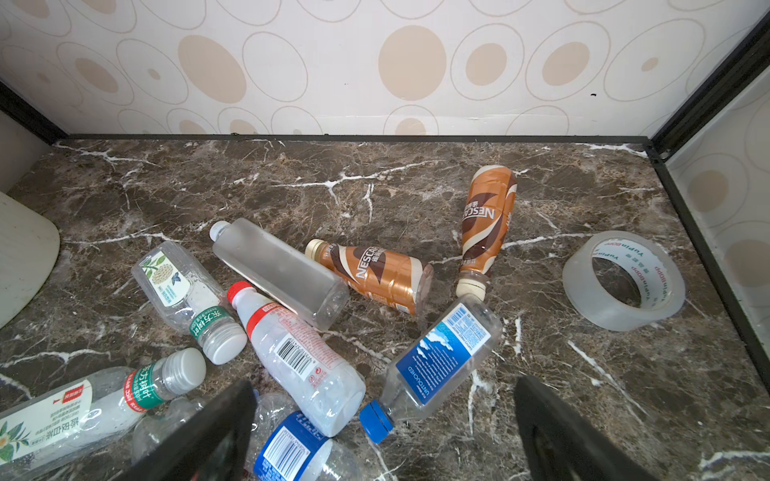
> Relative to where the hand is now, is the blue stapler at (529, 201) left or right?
There isn't a blue stapler in this view.
